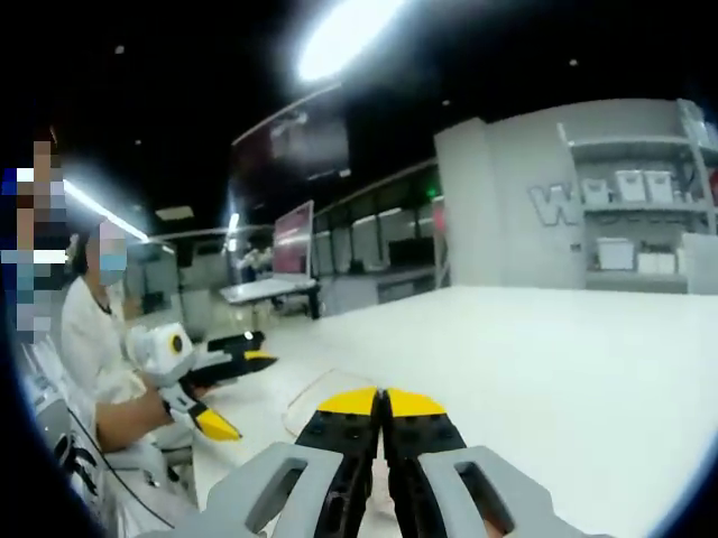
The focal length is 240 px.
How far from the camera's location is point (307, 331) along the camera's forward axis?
2.164 ft

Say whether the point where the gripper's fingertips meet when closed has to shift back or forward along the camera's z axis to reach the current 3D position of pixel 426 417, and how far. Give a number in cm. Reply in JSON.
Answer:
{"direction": "back", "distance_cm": 4.9}

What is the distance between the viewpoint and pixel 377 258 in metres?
4.33

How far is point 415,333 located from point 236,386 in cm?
42.2

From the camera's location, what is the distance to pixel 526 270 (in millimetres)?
2341

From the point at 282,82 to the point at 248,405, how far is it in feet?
9.19

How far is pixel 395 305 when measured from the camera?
0.94 m

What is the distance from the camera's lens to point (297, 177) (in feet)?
2.28

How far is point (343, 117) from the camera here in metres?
0.60

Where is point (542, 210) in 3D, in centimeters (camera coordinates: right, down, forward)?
(188.6, -75.7, 210.2)

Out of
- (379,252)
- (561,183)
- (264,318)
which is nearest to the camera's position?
(264,318)

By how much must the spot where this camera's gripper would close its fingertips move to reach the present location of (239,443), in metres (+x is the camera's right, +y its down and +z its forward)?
(-0.167, 0.136, 0.065)

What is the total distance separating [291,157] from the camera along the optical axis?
693 mm

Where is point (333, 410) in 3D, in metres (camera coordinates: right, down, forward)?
(-0.016, 0.055, 0.086)

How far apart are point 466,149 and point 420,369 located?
3235mm

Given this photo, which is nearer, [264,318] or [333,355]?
[333,355]

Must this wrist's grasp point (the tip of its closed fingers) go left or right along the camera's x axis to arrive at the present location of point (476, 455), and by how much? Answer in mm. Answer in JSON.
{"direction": "right", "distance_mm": 18}

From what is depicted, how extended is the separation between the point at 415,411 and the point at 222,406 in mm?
331

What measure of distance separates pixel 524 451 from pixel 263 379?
404 millimetres

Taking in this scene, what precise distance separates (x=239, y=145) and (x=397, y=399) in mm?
1103

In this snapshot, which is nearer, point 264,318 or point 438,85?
point 264,318

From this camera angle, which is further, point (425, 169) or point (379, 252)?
point (379, 252)

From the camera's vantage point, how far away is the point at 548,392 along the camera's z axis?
0.23 metres

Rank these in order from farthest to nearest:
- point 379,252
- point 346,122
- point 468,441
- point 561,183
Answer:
point 379,252
point 561,183
point 346,122
point 468,441

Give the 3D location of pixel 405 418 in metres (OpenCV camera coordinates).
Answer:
(0.012, 0.054, 0.079)

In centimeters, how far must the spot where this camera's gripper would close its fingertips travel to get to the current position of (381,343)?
41.0

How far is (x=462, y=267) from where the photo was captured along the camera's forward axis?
117.61 inches
